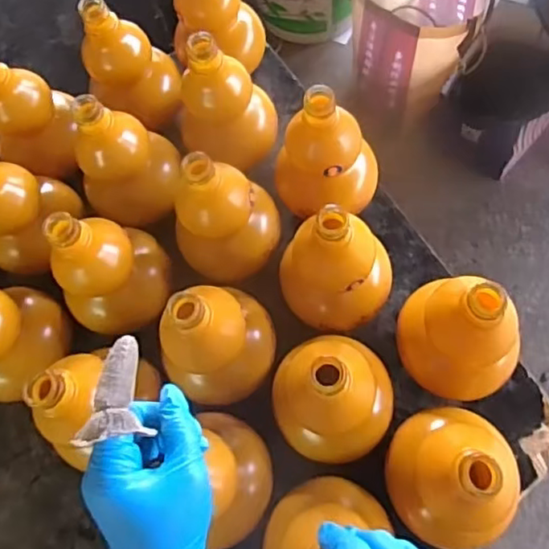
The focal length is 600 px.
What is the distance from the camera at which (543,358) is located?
1.234m

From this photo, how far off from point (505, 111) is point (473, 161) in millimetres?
154

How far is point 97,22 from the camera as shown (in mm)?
551

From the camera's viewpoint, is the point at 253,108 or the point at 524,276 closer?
the point at 253,108

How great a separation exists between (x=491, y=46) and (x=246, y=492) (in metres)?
1.239

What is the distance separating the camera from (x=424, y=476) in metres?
0.435

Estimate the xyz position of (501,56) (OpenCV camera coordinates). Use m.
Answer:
(0.538, -0.516, 1.342)

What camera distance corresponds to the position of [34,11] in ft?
4.216

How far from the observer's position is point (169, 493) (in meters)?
0.374

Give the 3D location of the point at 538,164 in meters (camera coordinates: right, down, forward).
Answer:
(0.606, -0.255, 1.337)

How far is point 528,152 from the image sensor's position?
1329mm

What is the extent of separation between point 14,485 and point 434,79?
1064mm

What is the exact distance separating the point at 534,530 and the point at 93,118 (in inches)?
42.84

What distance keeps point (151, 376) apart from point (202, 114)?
9.94 inches

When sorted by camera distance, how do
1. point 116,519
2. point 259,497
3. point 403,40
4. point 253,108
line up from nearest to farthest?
point 116,519 < point 259,497 < point 253,108 < point 403,40

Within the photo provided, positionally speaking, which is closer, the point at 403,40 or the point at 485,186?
the point at 403,40

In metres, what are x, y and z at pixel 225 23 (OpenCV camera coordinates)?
(-0.054, -0.274, 0.619)

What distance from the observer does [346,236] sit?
0.461m

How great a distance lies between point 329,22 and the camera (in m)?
1.492

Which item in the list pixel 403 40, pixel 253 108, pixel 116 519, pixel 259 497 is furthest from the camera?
pixel 403 40

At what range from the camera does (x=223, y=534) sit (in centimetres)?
49.4

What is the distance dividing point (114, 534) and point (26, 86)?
1.377 ft

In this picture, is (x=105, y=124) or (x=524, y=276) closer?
(x=105, y=124)
